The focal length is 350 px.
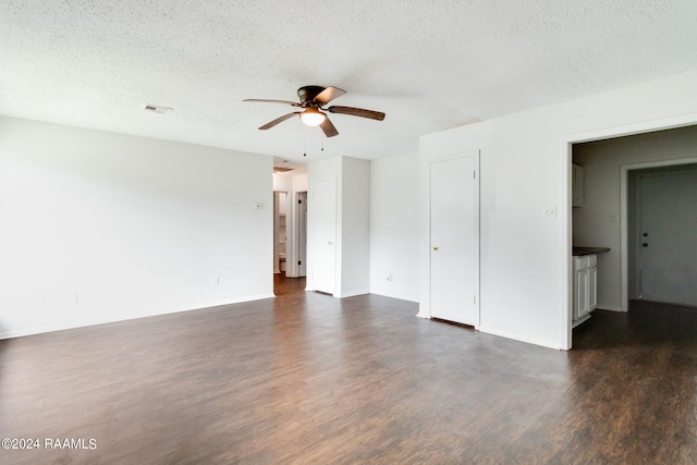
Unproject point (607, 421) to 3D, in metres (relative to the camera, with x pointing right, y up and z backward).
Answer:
(1.63, -1.19, -2.20)

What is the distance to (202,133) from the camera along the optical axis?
181 inches

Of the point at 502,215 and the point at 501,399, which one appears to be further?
the point at 502,215

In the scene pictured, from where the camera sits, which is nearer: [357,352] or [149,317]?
[357,352]

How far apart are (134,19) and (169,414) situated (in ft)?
8.14

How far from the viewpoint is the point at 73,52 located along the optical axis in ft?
8.12

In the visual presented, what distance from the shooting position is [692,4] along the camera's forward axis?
193cm

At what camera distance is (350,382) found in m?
2.77

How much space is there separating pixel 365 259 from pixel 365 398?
3947 millimetres

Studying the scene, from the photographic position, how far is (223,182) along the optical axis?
18.2 feet

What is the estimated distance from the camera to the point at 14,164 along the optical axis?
3.97m

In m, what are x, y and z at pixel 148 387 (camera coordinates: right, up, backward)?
(-1.55, -1.20, -2.72)

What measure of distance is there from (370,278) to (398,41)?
15.3 ft

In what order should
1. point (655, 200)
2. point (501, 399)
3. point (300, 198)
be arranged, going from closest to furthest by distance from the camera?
point (501, 399) < point (655, 200) < point (300, 198)

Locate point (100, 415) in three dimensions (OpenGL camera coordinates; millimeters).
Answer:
(-1632, -1205, -2307)

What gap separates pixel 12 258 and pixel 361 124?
167 inches

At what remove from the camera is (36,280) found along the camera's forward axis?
4.09m

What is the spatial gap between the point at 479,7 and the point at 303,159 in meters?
4.69

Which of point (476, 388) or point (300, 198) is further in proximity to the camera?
point (300, 198)

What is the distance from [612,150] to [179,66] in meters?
5.70

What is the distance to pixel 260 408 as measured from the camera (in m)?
2.39

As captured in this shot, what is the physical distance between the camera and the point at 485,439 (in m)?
2.04

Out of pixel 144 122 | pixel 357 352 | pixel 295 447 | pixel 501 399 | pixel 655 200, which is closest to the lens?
pixel 295 447
